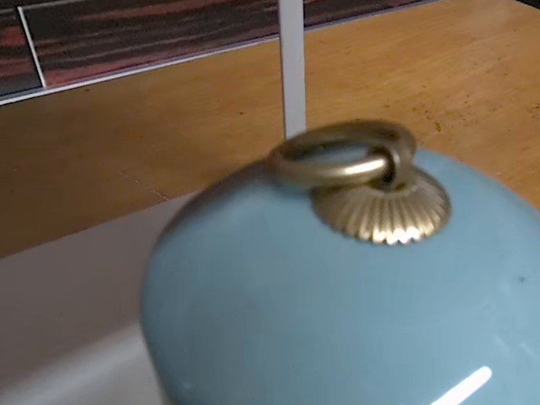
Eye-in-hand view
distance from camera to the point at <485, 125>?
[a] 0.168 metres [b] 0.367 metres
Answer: [b] 0.367 metres
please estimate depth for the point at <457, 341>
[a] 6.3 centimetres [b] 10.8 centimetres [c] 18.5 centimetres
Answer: [a] 6.3 centimetres
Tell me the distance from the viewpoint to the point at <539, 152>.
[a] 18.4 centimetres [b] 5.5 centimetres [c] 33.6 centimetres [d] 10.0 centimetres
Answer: [c] 33.6 centimetres
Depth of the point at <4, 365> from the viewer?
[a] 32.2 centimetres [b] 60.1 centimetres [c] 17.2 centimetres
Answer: [c] 17.2 centimetres
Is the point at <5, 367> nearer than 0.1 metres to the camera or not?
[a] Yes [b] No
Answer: [b] No
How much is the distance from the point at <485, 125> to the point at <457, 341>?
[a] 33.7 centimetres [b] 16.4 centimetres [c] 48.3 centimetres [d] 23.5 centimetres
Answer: [a] 33.7 centimetres
